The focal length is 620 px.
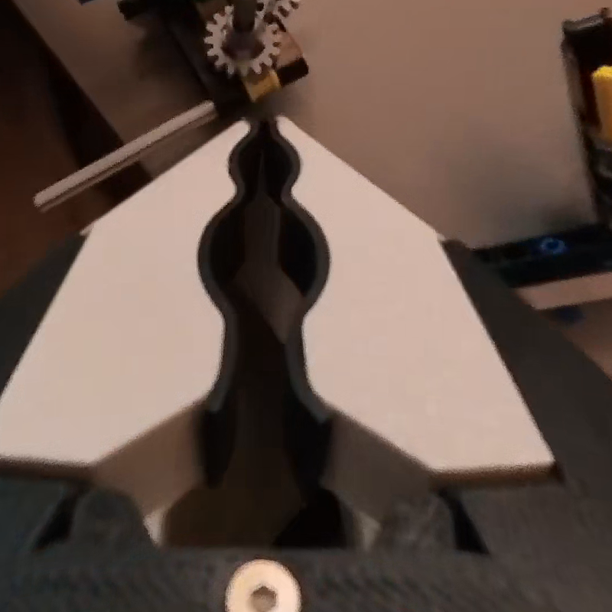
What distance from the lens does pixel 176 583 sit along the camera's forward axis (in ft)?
0.186

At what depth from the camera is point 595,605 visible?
62mm

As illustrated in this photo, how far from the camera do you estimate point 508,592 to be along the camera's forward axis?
0.058 meters

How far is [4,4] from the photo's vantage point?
0.147 metres

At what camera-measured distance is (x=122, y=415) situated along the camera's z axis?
0.235ft

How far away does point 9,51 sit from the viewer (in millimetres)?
147
